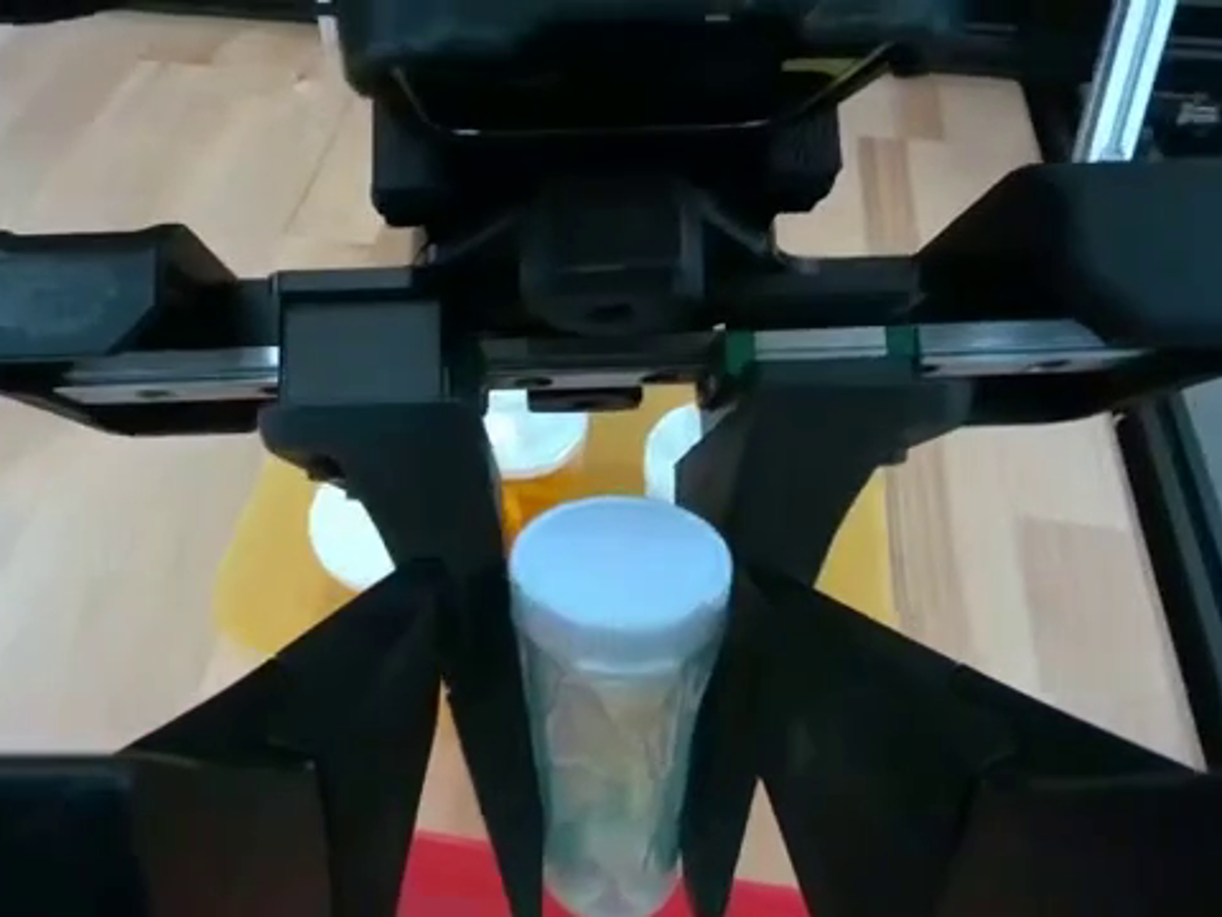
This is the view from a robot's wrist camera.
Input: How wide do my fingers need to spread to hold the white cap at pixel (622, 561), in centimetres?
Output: 2.5 centimetres
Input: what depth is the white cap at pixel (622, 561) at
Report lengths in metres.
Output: 0.097 metres
